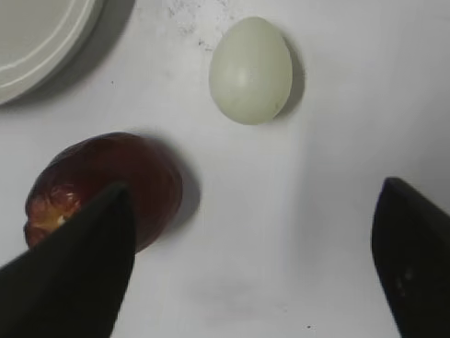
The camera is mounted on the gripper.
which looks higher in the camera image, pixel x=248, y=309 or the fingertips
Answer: The fingertips
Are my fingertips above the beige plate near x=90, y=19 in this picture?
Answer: No
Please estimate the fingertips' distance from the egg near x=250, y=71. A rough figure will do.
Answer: 124 millimeters
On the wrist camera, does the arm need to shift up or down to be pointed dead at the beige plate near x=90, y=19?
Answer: Up
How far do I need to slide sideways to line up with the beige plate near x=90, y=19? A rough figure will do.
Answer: Left 94 millimeters
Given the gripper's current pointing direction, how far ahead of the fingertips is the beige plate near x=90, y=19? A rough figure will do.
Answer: 172 millimeters
